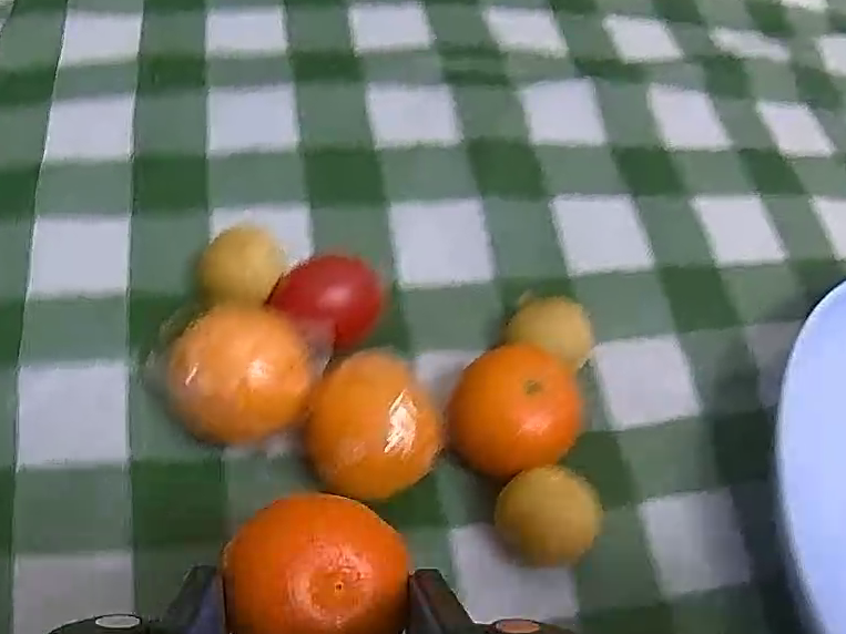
The red tomato at <334, 292> has a width of 0.030 m.
